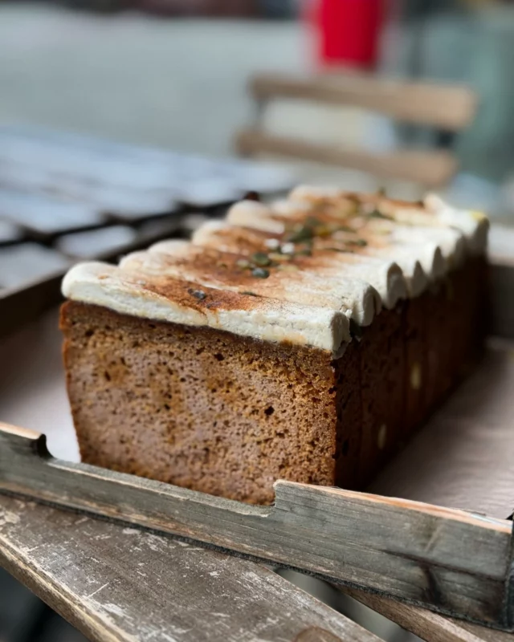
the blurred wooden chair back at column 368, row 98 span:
38 cm.
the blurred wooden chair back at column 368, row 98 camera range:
199 cm.
